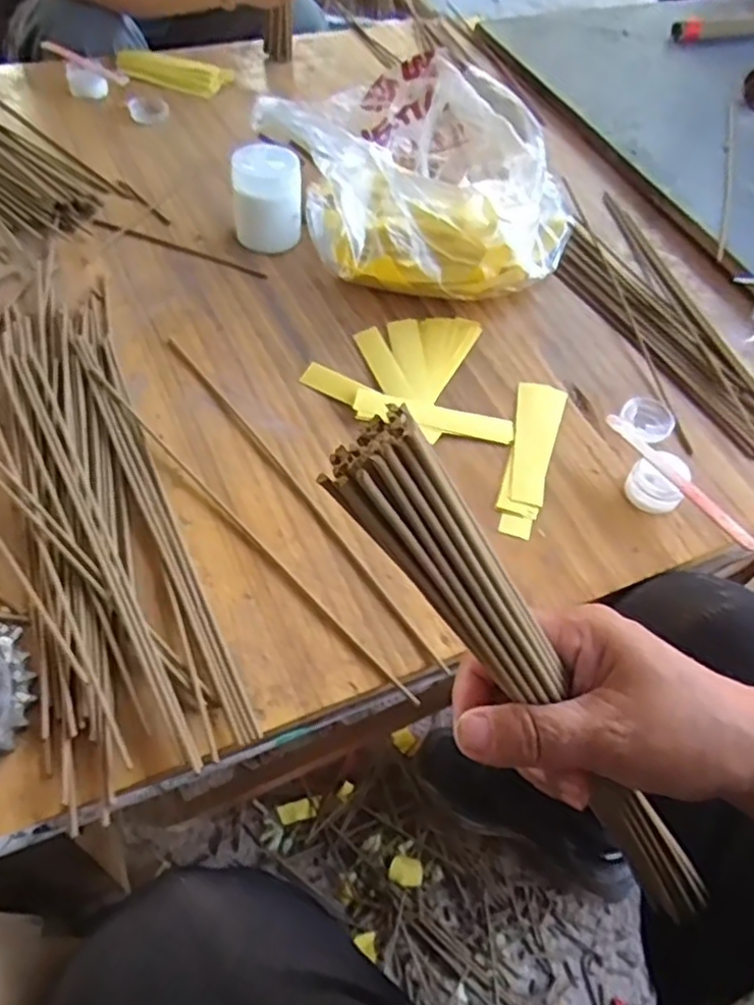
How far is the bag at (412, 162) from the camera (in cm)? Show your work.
Edges: (253, 130), (541, 130)
True size ≈ 24.7 cm
Size in the image = 541 − 253 = 288 px
Focal length ≈ 690 px
Depth = focal length × true size / size in the image = 690 × 24.7 / 288 = 59.2 cm
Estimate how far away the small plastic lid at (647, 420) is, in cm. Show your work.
Edges: (628, 399), (668, 437)
True size ≈ 4.0 cm
Size in the image = √((668 − 628)² + (437 − 399)²) = 55 px
Depth = focal length × true size / size in the image = 690 × 4.0 / 55 = 50.2 cm
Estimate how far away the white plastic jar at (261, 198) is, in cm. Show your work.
Edges: (264, 142), (264, 254)
True size ≈ 9.3 cm
Size in the image = 254 − 142 = 112 px
Depth = focal length × true size / size in the image = 690 × 9.3 / 112 = 57.3 cm
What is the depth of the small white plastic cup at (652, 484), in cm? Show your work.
Edges: (625, 480), (691, 480)
True size ≈ 4.4 cm
Size in the image = 691 − 625 = 66 px
Depth = focal length × true size / size in the image = 690 × 4.4 / 66 = 46.0 cm
